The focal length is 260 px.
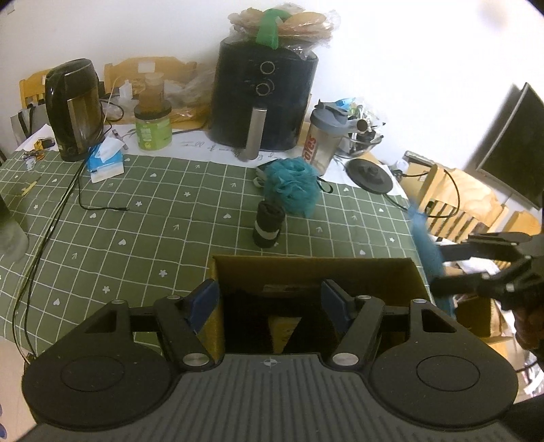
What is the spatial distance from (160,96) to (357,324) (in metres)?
0.57

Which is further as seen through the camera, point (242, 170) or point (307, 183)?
point (242, 170)

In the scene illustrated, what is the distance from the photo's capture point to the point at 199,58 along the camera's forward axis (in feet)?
2.38

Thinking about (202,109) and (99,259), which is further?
(202,109)

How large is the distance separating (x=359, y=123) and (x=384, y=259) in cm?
36.6

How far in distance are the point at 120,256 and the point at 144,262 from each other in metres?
0.05

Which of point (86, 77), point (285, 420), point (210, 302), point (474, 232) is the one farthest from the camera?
point (474, 232)

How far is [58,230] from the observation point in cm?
37.2

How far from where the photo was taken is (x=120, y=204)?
0.44m

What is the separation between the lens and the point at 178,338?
0.07 m

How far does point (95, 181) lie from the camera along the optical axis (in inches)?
18.22

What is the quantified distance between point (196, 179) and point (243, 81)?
0.785ft

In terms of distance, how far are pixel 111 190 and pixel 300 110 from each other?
1.557 feet

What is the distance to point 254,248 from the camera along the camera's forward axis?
0.45 meters

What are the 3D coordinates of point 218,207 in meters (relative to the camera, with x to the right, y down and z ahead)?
(-0.100, -0.035, 0.490)

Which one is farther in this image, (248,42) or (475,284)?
(248,42)

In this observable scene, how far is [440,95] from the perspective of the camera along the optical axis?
0.74 meters

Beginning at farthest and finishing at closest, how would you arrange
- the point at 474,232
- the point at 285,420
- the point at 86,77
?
the point at 474,232 > the point at 86,77 > the point at 285,420

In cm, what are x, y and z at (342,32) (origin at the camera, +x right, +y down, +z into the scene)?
(24.4, -64.7, 64.1)

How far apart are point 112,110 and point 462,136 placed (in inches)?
54.97

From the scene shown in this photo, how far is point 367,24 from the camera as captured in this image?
602 millimetres

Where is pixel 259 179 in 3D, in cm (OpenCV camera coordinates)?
(-2.3, -10.3, 55.9)

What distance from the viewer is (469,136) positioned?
33.14 inches
